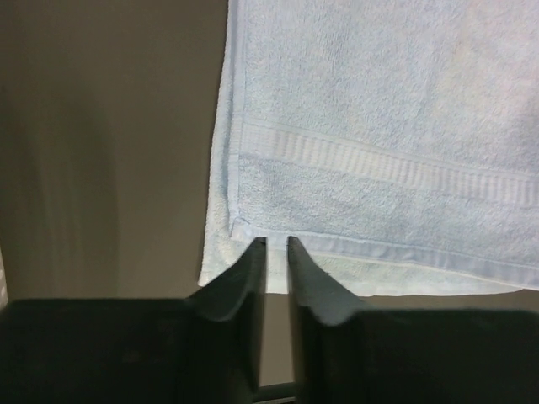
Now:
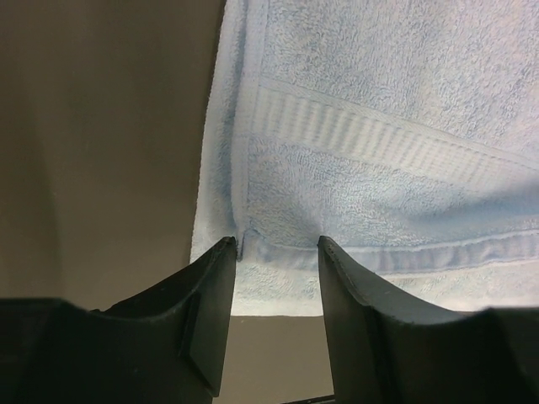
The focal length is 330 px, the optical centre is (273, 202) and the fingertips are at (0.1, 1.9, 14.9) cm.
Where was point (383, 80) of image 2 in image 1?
[321, 113]
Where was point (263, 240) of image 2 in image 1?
[248, 225]
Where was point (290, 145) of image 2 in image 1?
[267, 159]
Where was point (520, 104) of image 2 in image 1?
[424, 124]
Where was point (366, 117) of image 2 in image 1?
[315, 138]
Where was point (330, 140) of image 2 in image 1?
[293, 154]
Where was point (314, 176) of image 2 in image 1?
[286, 180]
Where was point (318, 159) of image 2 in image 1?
[287, 168]
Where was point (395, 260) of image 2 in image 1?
[344, 246]
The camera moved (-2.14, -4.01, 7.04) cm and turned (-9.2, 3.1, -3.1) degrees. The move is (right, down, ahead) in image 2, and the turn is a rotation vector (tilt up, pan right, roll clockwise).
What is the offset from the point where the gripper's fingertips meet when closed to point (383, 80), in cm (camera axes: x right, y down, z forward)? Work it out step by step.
Match in image 1: (321, 113)
Lens distortion: small
Corrected for the turn = (321, 113) rotated by (9.2, -3.1, 3.1) degrees = (312, 56)
Disparity in x = 312 - 383 = -71 px
Pixels from centre = 312 - 273 = 39 px
Depth = (focal length * move right - pixels from centre * move ahead) / disparity = (330 * (-2.14) - 39 * 7.04) / (-71) = (-706.2 - 274.56) / (-71) = -980.76 / (-71) = 13.8 cm
Right of the camera = (x - centre x) * depth / focal length = (383 - 273) * 13.8 / 330 = 4.6 cm
Down from the camera = (y - centre y) * depth / focal length = (80 - 202) * 13.8 / 330 = -5.1 cm
From the fingertips = (right, down, depth) - fingertips = (4.6, -5.1, 13.8) - (0.1, 1.9, 14.9) = (4.5, -7.0, -1.1) cm
Between the fingers? no
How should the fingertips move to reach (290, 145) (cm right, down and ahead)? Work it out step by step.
Match in image 1: (267, 159)
Lens distortion: small
Corrected for the turn = (267, 159) rotated by (9.2, -3.1, 3.1) degrees = (252, 103)
Disparity in y = 103 - 145 = -42 px
Pixels from centre = 103 - 202 = -99 px
Depth = (focal length * move down - pixels from centre * move ahead) / disparity = (330 * (-4.01) - (-99) * 7.04) / (-42) = (-1323.3 - (-696.96)) / (-42) = -626.34 / (-42) = 14.9 cm
Right of the camera = (x - centre x) * depth / focal length = (290 - 273) * 14.9 / 330 = 0.8 cm
Down from the camera = (y - centre y) * depth / focal length = (145 - 202) * 14.9 / 330 = -2.6 cm
From the fingertips = (right, down, depth) - fingertips = (0.8, -2.6, 14.9) - (0.1, 1.9, 14.9) = (0.7, -4.5, 0.0) cm
Between the fingers? no
